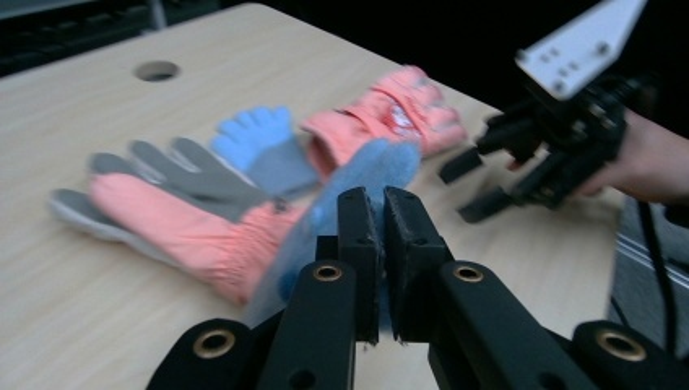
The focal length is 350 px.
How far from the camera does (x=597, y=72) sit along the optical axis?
0.751 feet

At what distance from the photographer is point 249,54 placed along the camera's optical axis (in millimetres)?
470

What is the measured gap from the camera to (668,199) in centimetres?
29.3

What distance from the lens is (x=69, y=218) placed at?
24.3 cm

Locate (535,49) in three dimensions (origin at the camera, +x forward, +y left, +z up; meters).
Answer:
(0.250, -0.136, 0.104)

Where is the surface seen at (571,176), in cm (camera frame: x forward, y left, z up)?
(25.3, -16.3, 1.4)

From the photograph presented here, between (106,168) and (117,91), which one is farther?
(117,91)

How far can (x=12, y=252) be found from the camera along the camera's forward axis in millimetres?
247

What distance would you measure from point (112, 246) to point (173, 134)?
5.25 inches

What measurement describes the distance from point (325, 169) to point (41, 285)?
22.6cm

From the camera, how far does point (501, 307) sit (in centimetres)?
6.1

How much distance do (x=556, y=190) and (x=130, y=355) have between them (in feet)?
1.000

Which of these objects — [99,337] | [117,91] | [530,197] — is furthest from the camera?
[117,91]

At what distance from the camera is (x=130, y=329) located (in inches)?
8.83

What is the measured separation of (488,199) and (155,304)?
10.14 inches

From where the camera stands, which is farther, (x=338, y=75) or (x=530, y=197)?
(x=338, y=75)

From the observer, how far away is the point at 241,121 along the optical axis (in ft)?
1.210

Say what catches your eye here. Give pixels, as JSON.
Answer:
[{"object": "blue fleecy glove", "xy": [358, 174]}]
